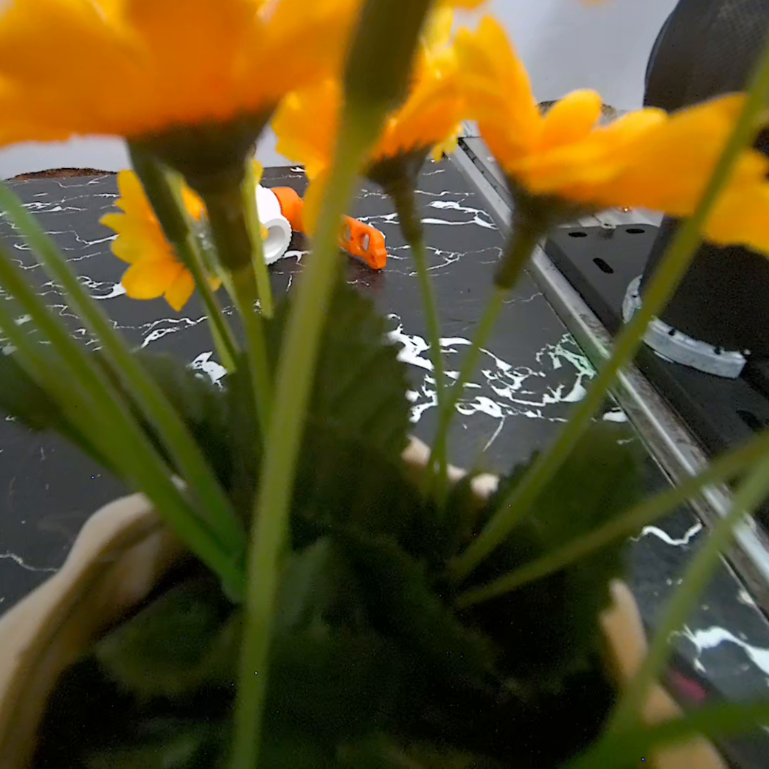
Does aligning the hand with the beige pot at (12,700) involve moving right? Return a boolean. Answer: False
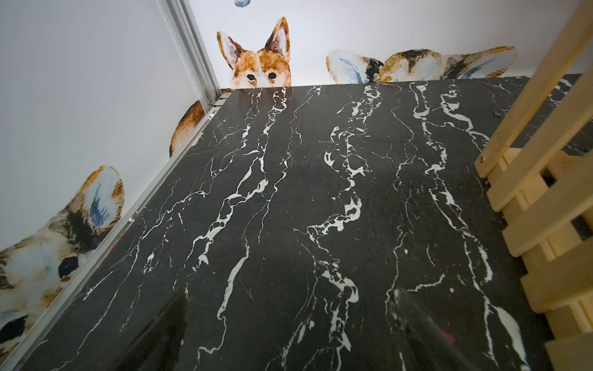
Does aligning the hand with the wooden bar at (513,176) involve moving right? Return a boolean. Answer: True
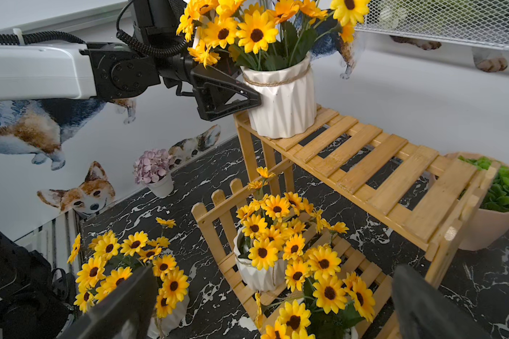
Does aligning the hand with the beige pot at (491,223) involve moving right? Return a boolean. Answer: True
